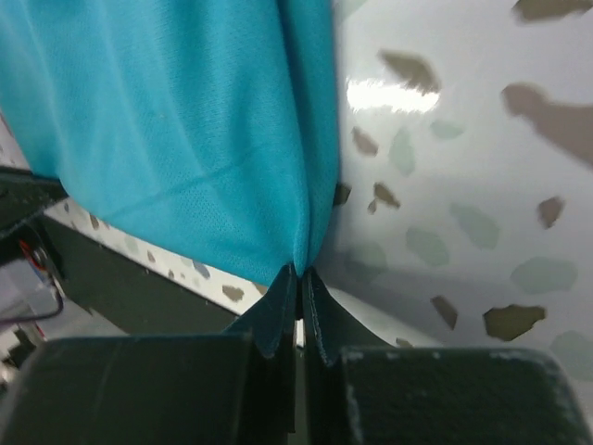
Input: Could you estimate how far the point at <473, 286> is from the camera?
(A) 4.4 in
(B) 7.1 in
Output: A
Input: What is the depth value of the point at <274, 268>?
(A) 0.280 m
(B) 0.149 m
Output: B
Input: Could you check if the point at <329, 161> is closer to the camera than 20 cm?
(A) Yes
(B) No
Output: A
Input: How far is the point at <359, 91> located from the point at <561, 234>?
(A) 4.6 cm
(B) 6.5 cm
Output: B
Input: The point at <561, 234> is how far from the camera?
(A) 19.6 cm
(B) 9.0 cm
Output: B
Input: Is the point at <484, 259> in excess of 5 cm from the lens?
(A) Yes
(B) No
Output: A
